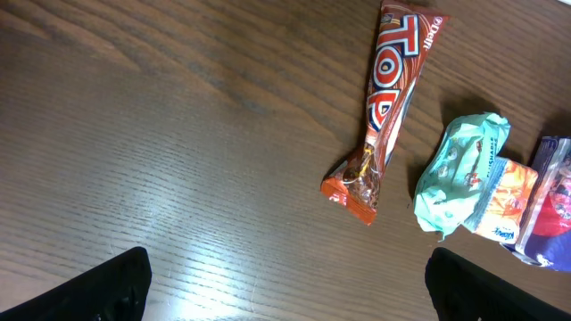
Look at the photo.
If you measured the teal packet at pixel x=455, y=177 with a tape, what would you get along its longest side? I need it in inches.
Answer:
Best guess, 4.3 inches.
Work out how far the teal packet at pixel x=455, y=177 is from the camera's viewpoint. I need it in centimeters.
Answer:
I'd estimate 24.2 centimeters.
